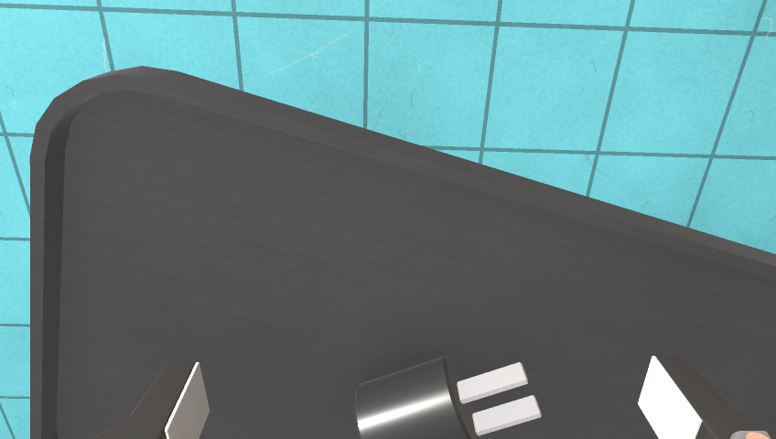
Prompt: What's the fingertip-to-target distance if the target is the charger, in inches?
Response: 0.2 inches

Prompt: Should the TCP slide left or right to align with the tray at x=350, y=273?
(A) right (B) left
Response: B

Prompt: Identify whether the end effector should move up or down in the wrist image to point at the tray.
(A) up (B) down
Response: A

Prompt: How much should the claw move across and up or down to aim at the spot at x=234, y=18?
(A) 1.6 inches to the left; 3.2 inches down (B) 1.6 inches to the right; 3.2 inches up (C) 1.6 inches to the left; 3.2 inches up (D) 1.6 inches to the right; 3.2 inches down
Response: C

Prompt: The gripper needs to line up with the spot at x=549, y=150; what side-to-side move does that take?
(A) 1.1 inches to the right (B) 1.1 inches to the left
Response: A

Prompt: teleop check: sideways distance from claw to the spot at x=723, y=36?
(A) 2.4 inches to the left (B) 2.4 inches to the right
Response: B

